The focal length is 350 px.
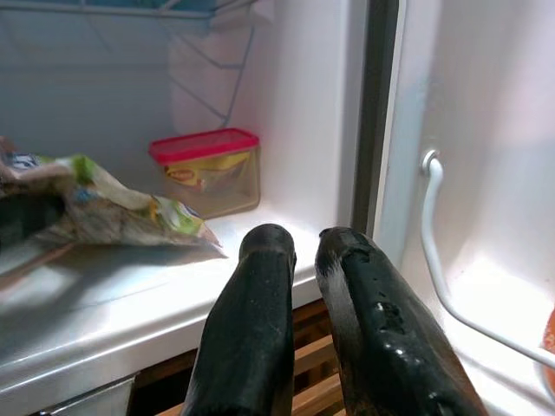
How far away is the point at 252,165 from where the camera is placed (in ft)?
1.165

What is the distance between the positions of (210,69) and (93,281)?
0.869 feet

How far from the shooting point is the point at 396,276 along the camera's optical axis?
2.77 inches

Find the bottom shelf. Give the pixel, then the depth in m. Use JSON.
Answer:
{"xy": [131, 303], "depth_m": 0.224}

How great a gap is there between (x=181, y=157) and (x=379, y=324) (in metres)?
0.290

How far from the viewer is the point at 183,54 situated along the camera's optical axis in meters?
0.385

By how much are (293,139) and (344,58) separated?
0.085m

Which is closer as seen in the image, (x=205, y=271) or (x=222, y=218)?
(x=205, y=271)

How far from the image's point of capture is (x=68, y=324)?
0.679 ft

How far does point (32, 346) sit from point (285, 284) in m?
0.193

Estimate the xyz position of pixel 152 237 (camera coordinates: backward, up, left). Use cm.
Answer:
(-25.7, -2.4, 9.1)

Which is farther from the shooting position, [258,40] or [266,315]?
[258,40]

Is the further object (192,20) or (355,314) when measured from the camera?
(192,20)

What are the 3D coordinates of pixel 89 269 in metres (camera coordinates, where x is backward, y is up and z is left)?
(-0.255, -0.048, 0.136)

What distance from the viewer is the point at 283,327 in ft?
0.200

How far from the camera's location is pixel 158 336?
218 mm

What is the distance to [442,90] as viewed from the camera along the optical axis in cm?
15.7

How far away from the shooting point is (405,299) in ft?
0.209
